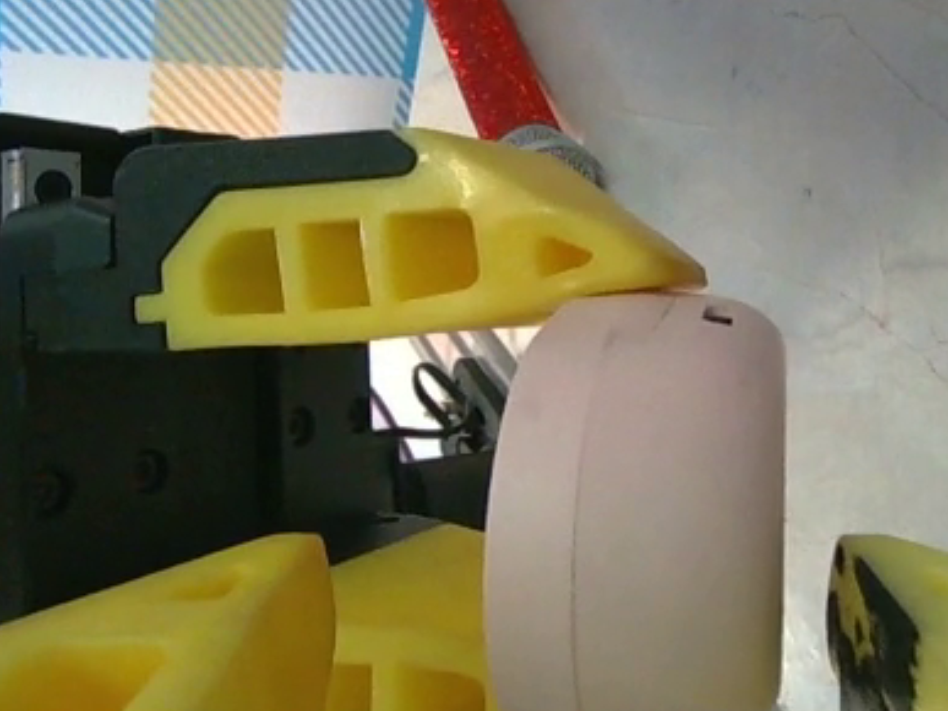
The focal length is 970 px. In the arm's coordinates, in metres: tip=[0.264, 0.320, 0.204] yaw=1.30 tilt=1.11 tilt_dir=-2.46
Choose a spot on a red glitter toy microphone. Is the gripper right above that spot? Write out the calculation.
Red glitter toy microphone: at (486, 52)
Where the gripper would land: (579, 584)
Gap right in the image ≈ -0.351 m
Gap up in the image ≈ 0.155 m
Image right, in the arm's axes = (cos(yaw), sin(yaw)) = (cos(1.30), sin(1.30)) = (0.267, 0.964)
Image up, in the arm's axes = (-sin(yaw), cos(yaw)) = (-0.964, 0.267)
Move = gap right × image right + gap up × image up = -0.351 × (0.267, 0.964) + 0.155 × (-0.964, 0.267) = (-0.243, -0.297) m
New position = tip + move = (0.264, 0.320) + (-0.243, -0.297) = (0.021, 0.023) m
Length of the move = √((-0.243)² + (-0.297)²) = 0.384 m
Lined up (within 0.02 m)? 0.384 ≥ 0.02, so no
